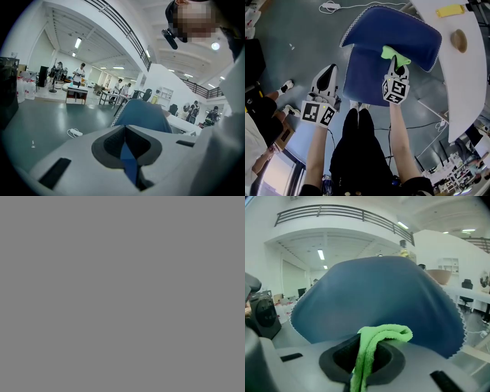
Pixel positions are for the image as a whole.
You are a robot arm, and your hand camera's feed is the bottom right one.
[request] Let me know the depth of the spot at pixel (418, 255).
[reply] 9.8 feet
[request] nearer the camera? the cloth @ (370, 351) or the spot at pixel (330, 244)
[reply] the cloth @ (370, 351)
[request] The spot at pixel (343, 238) — depth?
[reply] 7.3 feet
[request] Tell me how far into the scene the spot at pixel (355, 251) sits, measured from the camera.
[reply] 11.5 feet
[request] Give the 3D distance separating the spot at pixel (355, 251) and the cloth @ (370, 351).
[reply] 14.1 feet
[request] How far is the spot at pixel (344, 242) from me, looking through this camera?
[reply] 8.3 feet
